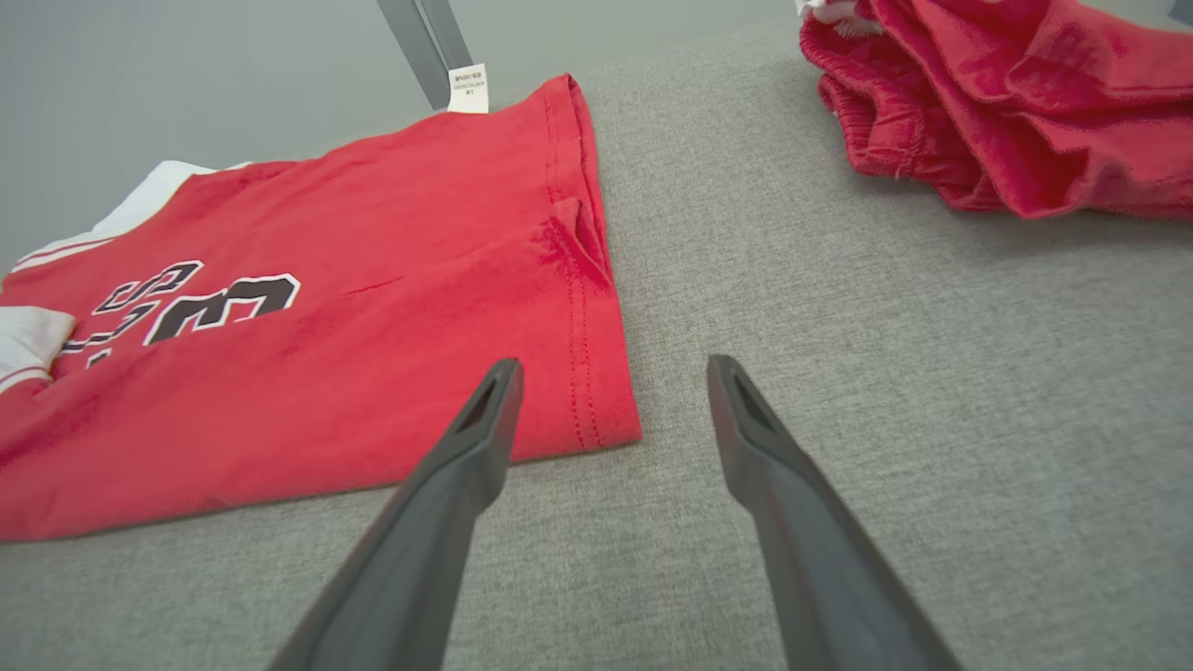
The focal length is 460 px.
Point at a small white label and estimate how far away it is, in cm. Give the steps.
Pixel: (470, 80)
Endpoints: (467, 66), (467, 112)
Size in pixels = 112 - 66 = 46 px
Real size ~ 2.9 cm
Depth = focal length * real size / size in pixels = 460 * 2.9 / 46 = 29.0 cm
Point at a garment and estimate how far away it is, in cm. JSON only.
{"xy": [287, 324], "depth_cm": 19.8}
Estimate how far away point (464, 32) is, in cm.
54.7
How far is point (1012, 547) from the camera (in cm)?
10.9
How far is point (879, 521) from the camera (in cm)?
11.8
